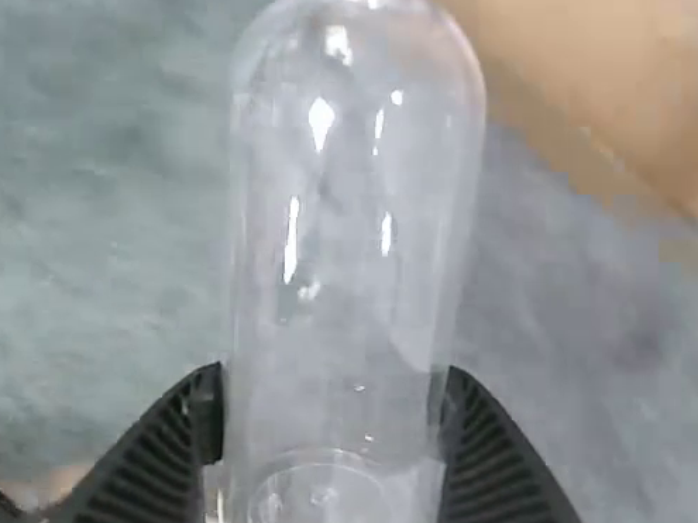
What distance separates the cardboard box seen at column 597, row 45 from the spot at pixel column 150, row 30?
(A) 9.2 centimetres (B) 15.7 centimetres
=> B
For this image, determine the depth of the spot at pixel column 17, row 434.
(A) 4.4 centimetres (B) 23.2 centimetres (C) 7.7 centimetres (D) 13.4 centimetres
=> B
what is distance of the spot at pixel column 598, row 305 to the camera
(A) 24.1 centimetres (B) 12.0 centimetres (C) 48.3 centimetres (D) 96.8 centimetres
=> A
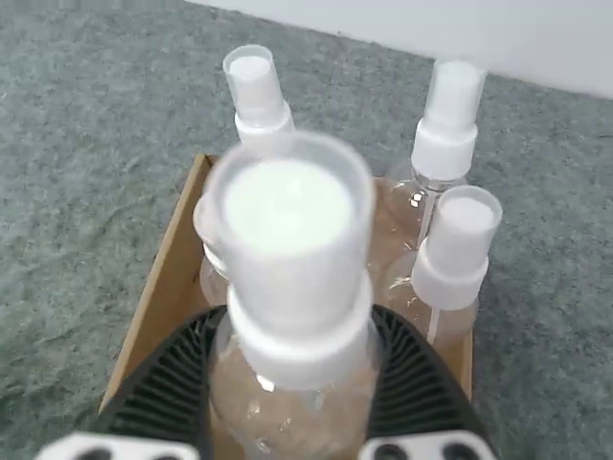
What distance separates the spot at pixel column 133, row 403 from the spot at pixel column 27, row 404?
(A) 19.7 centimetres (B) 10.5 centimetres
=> A
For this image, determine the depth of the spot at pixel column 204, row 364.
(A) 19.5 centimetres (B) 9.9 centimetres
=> B
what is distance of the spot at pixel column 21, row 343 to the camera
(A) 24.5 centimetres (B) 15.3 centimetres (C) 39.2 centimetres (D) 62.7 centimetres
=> A
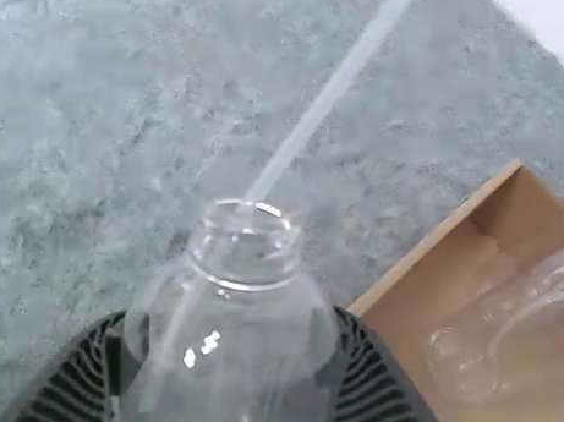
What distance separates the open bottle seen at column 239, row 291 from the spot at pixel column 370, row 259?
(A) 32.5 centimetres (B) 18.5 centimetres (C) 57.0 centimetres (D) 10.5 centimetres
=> B
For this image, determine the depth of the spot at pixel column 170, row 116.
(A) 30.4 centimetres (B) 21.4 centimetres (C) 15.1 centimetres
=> A
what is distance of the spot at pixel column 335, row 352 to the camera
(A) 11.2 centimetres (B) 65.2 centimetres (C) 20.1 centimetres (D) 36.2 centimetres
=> A
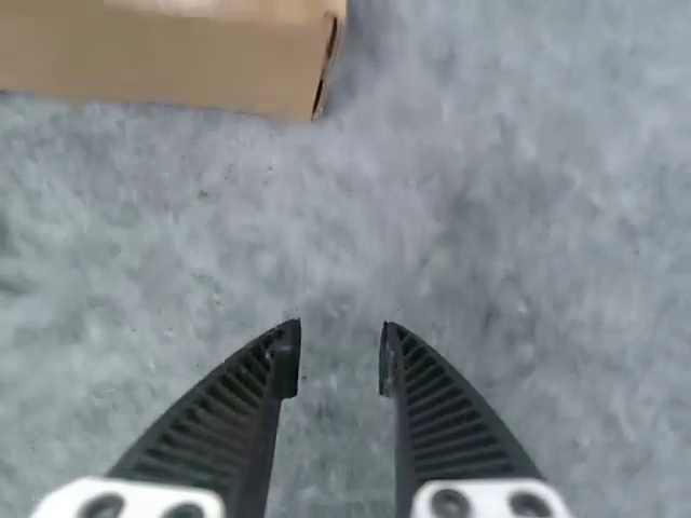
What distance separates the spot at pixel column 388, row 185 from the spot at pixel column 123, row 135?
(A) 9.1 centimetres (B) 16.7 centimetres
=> A
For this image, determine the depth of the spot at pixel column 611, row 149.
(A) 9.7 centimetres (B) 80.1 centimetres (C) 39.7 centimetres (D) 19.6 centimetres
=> D
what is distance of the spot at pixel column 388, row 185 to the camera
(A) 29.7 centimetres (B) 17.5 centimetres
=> B
